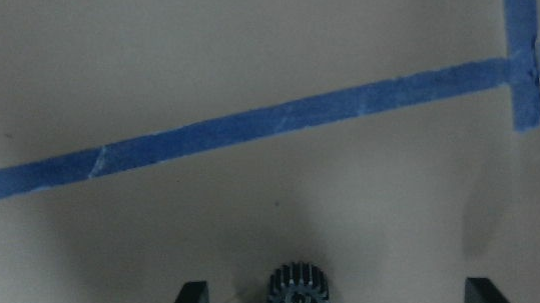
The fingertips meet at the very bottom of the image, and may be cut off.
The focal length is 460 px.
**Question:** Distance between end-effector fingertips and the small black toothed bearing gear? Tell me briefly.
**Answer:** Close to 1.2 cm.

